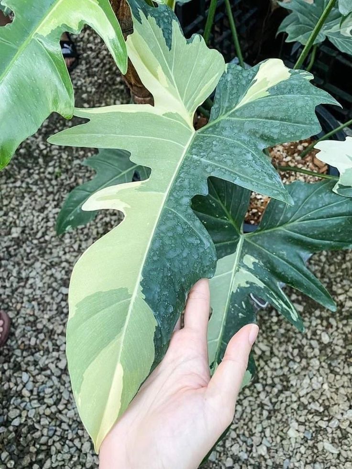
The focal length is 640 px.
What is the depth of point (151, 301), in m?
0.521
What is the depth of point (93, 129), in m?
0.593
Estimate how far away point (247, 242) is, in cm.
69.2
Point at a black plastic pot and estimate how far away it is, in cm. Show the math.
Location: (325, 128)
Edge pixels: (251, 232), (335, 119)
Apparent size = √((335 - 251)² + (232 - 119)²) = 141 px
Actual size ≈ 20.0 cm
Distance from the camera = focal length × actual size / apparent size = 640 × 20.0 / 141 = 90.8 cm
